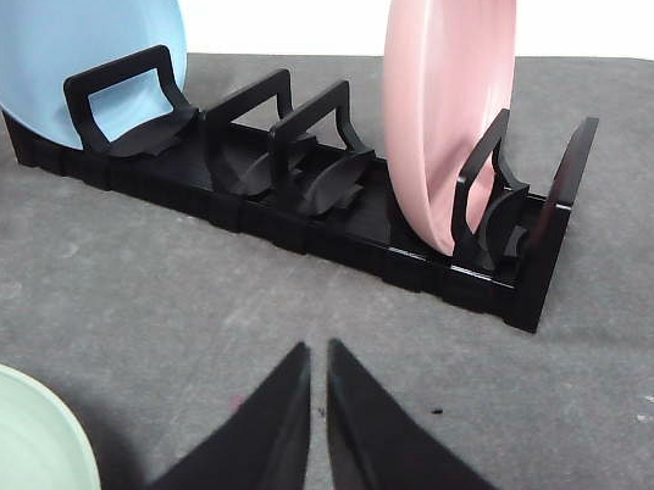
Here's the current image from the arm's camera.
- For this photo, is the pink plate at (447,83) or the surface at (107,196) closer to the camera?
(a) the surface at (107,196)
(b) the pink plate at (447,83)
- (b)
